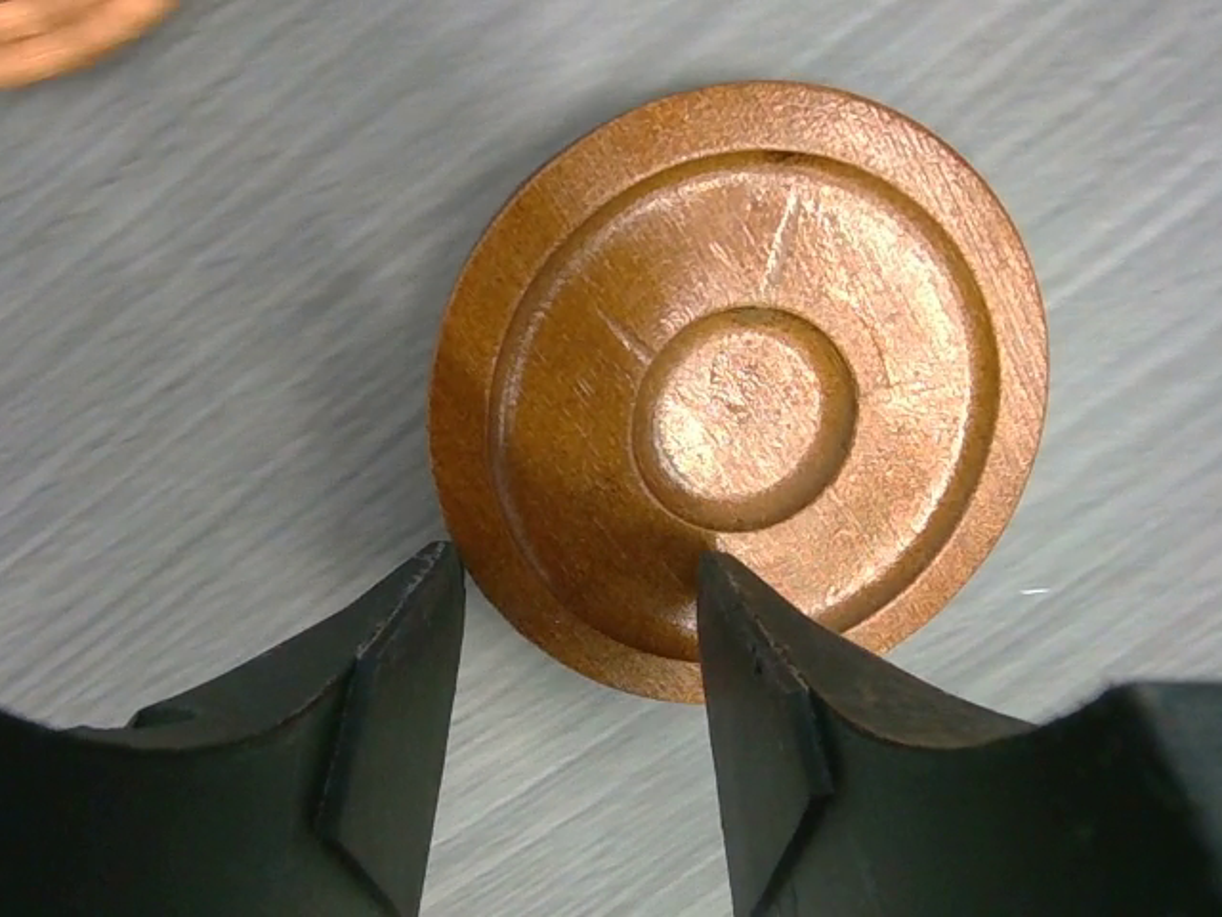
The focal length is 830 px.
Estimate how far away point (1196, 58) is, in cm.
14.2
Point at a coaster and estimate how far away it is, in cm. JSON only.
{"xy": [741, 358], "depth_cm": 13.9}
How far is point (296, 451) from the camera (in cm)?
14.3
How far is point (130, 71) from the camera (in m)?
0.12
